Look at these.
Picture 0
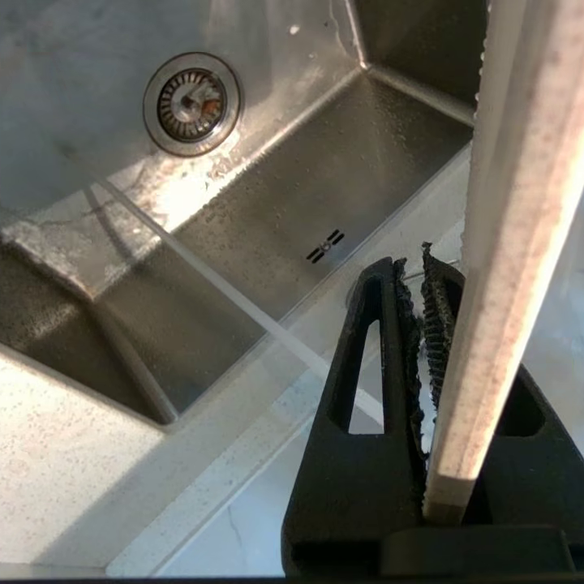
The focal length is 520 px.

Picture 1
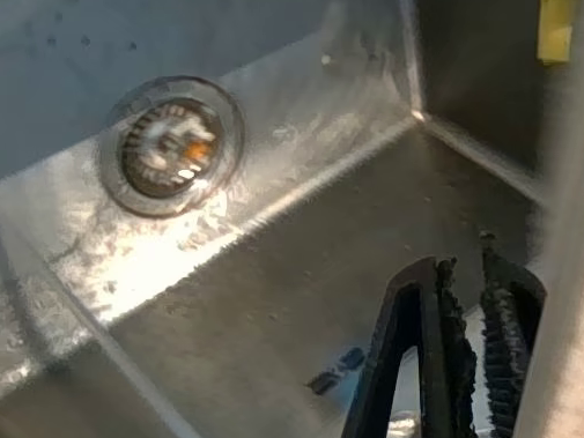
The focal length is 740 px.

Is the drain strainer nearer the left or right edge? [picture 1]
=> Left.
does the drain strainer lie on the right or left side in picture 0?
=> Left.
